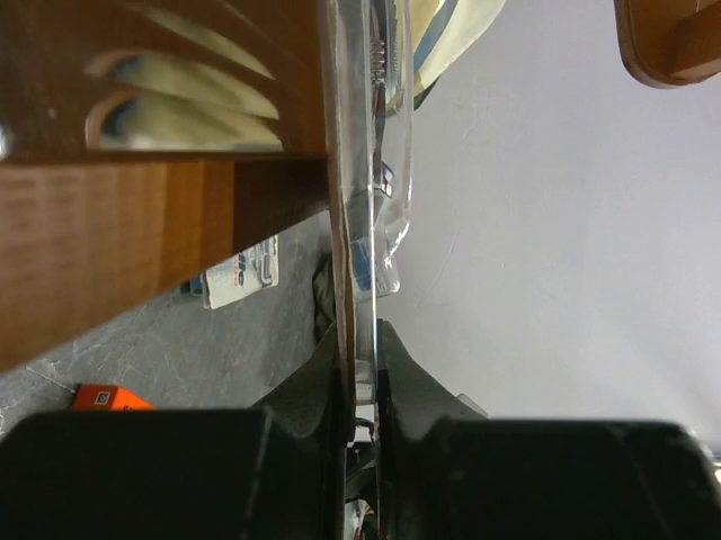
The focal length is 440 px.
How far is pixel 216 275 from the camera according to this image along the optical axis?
36.2 cm

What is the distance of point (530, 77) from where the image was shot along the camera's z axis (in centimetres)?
78.9

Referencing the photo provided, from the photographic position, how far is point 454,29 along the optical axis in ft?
1.558

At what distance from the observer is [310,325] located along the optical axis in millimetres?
770

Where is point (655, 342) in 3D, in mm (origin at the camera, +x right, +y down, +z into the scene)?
(607, 150, 920)

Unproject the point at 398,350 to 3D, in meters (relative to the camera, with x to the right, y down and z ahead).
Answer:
(0.008, 0.020, 0.111)

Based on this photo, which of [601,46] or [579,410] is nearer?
[601,46]

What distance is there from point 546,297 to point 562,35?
493mm

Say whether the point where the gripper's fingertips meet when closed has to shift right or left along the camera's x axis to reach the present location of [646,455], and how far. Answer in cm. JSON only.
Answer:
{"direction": "right", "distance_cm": 2.2}

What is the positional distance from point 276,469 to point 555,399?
42.62 inches

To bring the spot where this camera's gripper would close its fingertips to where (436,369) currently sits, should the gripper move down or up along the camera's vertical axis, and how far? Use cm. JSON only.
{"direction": "down", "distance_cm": 20.4}

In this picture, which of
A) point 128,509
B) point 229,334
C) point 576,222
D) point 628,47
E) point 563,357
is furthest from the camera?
point 563,357

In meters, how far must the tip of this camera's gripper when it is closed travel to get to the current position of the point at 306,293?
0.609

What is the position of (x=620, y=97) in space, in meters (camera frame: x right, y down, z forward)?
(0.455, -0.313, 0.784)

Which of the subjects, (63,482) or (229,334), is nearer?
(63,482)

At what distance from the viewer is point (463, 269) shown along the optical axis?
0.919 m

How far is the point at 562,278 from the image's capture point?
35.44 inches

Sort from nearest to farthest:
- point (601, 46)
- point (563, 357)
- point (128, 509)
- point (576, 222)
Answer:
point (128, 509)
point (601, 46)
point (576, 222)
point (563, 357)

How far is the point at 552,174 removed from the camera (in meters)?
0.840

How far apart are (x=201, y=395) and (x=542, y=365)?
0.795 metres

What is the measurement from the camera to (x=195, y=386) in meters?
0.370

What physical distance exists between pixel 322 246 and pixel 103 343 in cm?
63.3

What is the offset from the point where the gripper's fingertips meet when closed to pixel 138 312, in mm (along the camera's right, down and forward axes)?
(-154, 9, 148)

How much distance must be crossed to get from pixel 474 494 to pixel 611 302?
1.005 metres

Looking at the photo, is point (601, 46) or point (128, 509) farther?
point (601, 46)

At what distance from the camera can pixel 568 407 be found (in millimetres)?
990

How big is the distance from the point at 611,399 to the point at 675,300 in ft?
0.843
